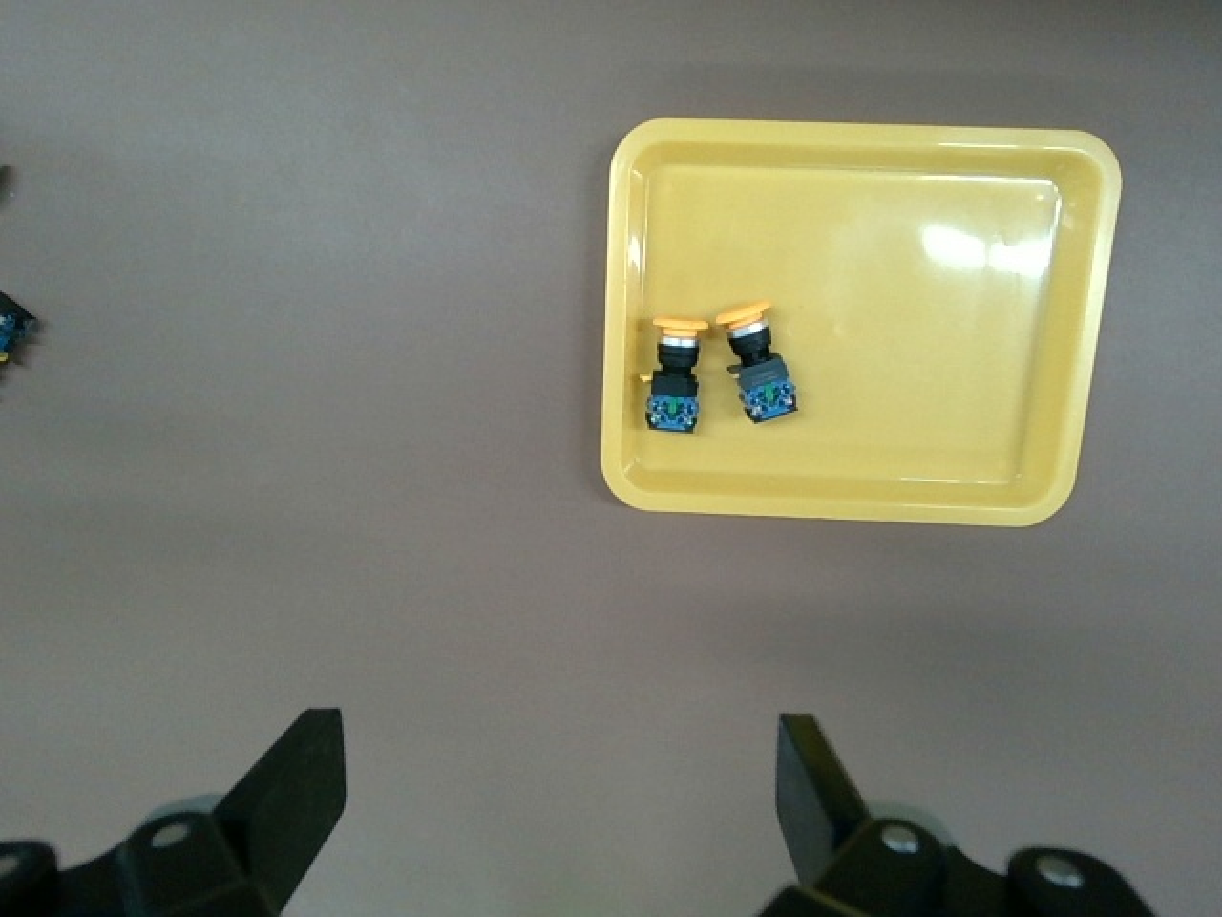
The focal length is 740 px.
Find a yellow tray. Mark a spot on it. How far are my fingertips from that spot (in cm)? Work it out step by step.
Where the fingertips would meet: at (567, 730), depth ≈ 16.4 cm
Yellow tray: at (927, 262), depth ≈ 51.8 cm
Forward = object depth - fingertip depth = 51.8 - 16.4 = 35.4 cm
Right of the fingertips ≈ 23.0 cm
Down from the fingertips ≈ -20.0 cm
Straight-line distance = sqrt(forward^2 + right^2 + down^2) = sqrt(35.4^2 + 23.0^2 + (-20.0)^2) = 46.7 cm
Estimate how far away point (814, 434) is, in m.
0.546
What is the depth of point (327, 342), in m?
0.549
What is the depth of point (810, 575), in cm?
56.7
